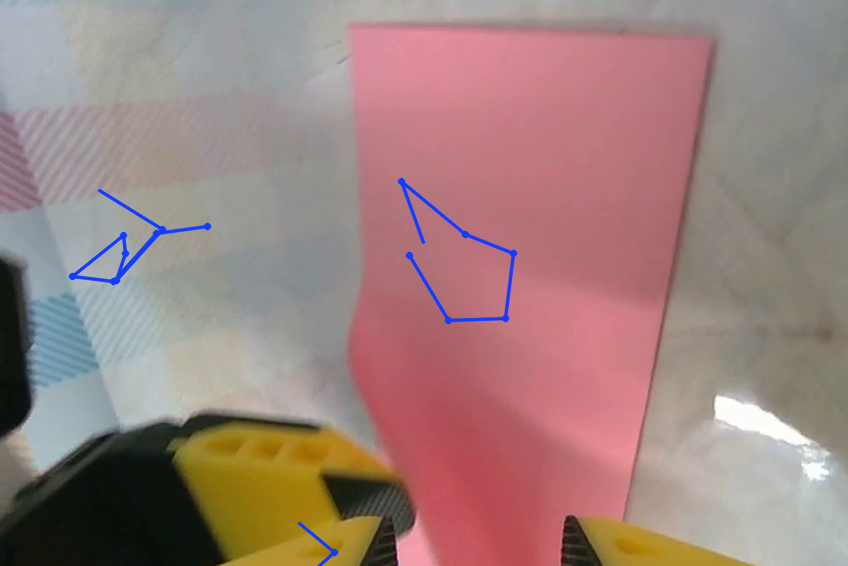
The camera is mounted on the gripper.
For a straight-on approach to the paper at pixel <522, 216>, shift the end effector 0.9 cm right and 3.7 cm up.
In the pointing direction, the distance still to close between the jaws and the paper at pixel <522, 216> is 5.5 cm.
